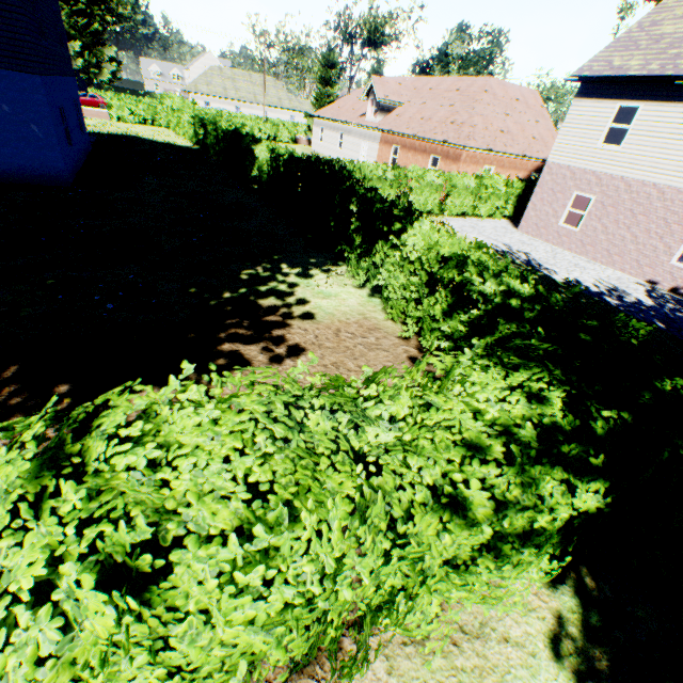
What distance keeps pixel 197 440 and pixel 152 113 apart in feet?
147

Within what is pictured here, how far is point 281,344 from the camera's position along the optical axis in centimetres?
673

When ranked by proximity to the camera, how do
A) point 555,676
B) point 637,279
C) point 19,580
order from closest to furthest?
point 19,580
point 555,676
point 637,279

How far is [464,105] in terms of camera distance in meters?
24.2

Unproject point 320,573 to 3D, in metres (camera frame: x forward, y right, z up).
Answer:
(1.82, -0.11, -1.24)

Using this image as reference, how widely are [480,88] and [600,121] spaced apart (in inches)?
507

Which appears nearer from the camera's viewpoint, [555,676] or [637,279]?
[555,676]

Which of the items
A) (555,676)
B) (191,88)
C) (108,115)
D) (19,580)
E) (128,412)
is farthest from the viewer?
(191,88)

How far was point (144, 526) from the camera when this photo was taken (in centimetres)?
150

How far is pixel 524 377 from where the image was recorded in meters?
3.10

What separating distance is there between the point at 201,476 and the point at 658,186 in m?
19.1

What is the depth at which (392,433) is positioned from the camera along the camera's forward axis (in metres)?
2.45

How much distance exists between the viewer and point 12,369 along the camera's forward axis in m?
5.14

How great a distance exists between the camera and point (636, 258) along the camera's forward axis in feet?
47.8

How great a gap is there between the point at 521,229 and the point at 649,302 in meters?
8.34

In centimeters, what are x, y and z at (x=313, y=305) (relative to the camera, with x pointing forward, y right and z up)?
(826, -68, 86)

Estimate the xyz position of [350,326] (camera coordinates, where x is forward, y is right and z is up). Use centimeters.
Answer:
(772, 21, 35)

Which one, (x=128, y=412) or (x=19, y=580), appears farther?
(x=128, y=412)

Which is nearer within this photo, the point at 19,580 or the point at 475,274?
the point at 19,580

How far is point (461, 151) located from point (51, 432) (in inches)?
975

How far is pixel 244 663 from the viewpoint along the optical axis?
1992 millimetres

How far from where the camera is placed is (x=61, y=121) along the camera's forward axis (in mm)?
13688

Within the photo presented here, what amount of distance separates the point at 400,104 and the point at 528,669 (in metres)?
35.0
